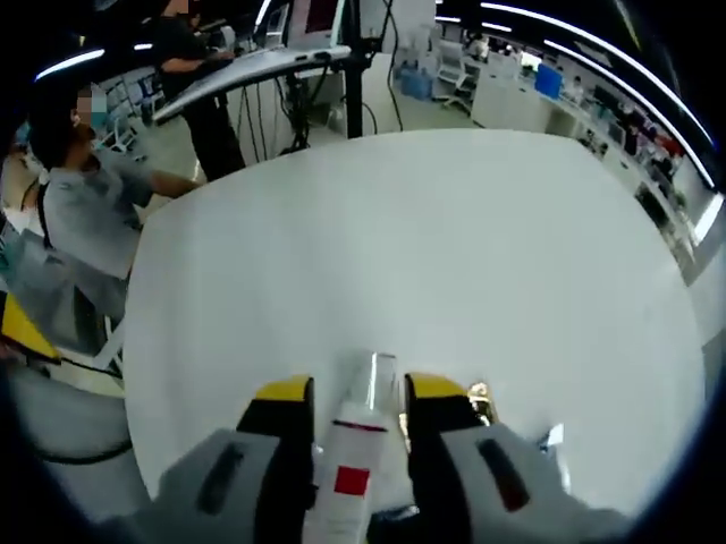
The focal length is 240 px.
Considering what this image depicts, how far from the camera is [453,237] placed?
0.646 feet

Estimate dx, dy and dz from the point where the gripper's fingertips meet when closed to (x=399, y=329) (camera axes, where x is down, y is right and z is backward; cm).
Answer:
(-1.6, 1.4, -2.5)

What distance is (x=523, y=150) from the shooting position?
323 millimetres

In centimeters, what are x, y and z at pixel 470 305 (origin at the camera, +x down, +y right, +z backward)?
(2.6, 8.0, -16.1)

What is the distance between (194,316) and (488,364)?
223 mm

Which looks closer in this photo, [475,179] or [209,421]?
[209,421]

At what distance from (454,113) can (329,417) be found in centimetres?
315.4

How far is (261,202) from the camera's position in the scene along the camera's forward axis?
226mm

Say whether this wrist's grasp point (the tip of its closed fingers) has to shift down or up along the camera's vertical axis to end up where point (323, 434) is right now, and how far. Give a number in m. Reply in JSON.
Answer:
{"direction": "down", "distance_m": 0.041}

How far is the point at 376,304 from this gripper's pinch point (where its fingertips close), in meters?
0.048

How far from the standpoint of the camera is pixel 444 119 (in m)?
2.117

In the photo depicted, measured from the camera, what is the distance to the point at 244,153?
57.86 inches

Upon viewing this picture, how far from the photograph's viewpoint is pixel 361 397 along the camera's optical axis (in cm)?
10.7

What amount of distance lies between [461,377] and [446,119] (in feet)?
9.170

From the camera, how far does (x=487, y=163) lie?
0.275 meters

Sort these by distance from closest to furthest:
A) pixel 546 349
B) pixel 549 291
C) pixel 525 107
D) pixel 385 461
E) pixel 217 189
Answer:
pixel 385 461 < pixel 546 349 < pixel 549 291 < pixel 217 189 < pixel 525 107

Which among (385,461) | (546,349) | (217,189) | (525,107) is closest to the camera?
(385,461)

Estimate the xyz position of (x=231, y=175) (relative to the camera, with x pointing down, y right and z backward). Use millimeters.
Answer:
(-126, -170, -262)

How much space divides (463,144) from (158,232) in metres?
0.443

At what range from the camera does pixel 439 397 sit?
0.085 m

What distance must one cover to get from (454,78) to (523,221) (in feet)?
10.103

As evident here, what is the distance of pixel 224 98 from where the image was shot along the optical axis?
3.383ft

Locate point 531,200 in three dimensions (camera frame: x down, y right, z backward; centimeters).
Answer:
(-9.0, 21.7, -23.6)

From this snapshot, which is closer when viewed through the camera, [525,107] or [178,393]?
[178,393]

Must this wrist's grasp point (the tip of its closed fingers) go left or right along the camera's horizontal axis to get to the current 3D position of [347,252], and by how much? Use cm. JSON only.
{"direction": "left", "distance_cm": 2.2}

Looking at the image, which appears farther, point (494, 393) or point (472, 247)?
point (472, 247)

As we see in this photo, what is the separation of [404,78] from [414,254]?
353.3 cm
